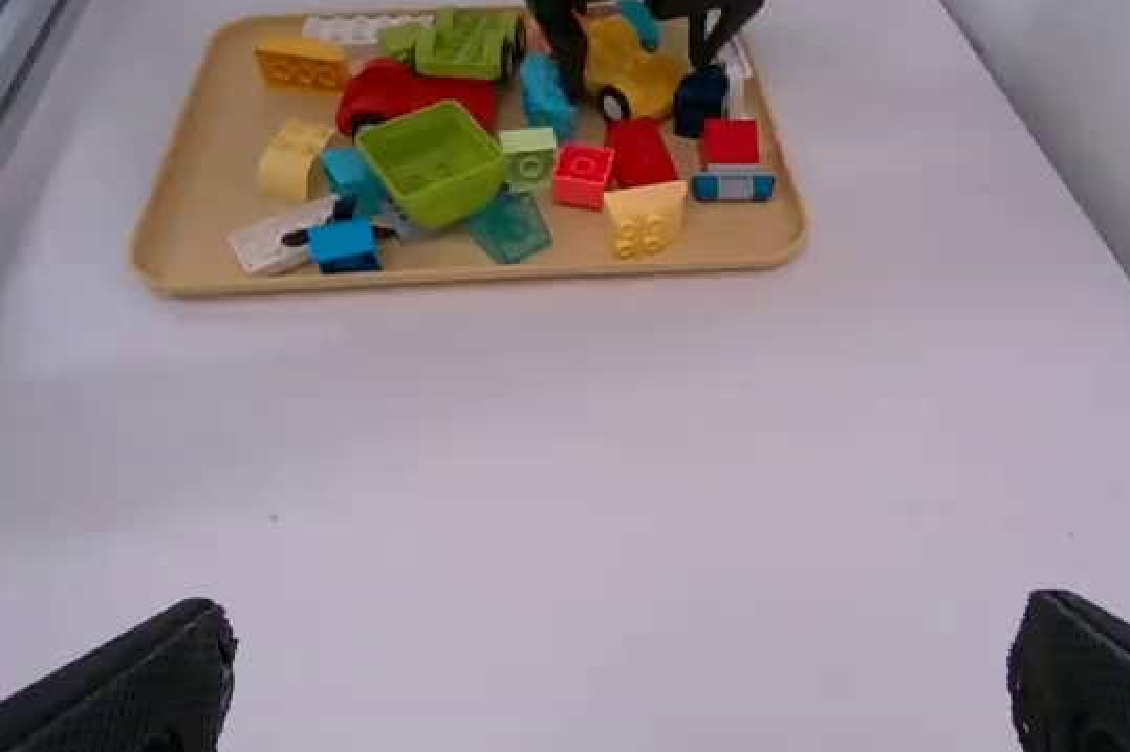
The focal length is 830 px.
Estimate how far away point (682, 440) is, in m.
0.397
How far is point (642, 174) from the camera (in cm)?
48.2
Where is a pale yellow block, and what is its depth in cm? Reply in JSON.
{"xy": [646, 218], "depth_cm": 45.2}
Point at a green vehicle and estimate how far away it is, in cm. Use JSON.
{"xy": [464, 45], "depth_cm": 53.6}
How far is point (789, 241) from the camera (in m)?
0.480
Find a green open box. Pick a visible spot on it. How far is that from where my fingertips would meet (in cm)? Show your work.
Where the fingertips would meet: at (629, 641), depth ≈ 9.5 cm
Green open box: at (435, 166), depth ≈ 47.5 cm
Forward = object depth - fingertip depth = 47.5 - 9.5 = 38.0 cm
Right of the fingertips ≈ -10.9 cm
Down from the fingertips ≈ -13.6 cm
Distance = √(forward² + right² + down²) = √(38.0² + (-10.9)² + (-13.6)²) = 41.8 cm
